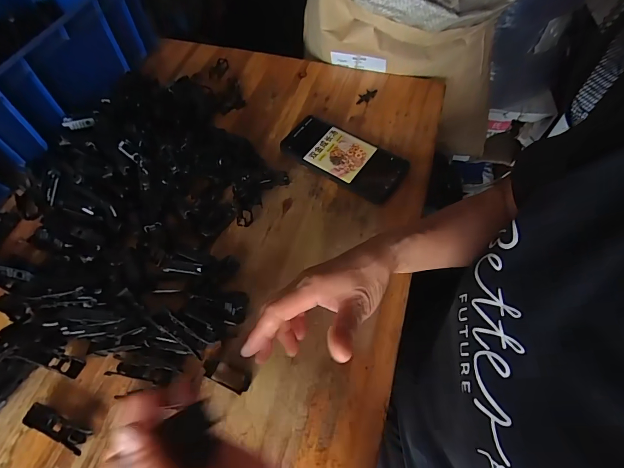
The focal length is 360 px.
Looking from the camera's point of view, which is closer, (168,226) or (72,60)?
(168,226)

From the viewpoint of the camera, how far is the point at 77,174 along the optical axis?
438 millimetres

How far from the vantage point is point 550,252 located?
217 mm

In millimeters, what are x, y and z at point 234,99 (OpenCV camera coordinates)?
(-120, -209, 560)

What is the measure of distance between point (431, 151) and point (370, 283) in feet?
0.897

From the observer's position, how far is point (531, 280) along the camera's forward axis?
22.3cm

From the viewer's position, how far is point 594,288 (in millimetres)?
192

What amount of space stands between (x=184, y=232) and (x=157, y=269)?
6.2cm

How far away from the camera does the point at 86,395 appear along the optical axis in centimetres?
35.0

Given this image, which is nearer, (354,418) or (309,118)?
(354,418)

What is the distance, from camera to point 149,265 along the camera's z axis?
15.80 inches

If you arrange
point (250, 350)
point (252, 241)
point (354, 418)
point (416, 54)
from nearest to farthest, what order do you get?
point (250, 350) → point (354, 418) → point (252, 241) → point (416, 54)

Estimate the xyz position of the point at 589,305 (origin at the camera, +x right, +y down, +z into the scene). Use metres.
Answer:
(0.148, 0.038, 0.192)

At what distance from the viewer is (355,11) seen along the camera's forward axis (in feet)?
1.701

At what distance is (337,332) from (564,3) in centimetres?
86.1

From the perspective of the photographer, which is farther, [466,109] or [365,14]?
[466,109]

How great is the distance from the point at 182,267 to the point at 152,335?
0.249ft

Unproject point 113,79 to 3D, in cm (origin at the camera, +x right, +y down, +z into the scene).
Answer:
(-31.0, -24.1, 56.0)

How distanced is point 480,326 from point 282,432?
0.655 ft

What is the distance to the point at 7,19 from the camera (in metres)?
0.573

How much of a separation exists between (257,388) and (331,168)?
27.7cm

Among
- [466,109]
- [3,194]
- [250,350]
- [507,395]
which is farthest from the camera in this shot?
[466,109]

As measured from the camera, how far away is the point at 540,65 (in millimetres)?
821
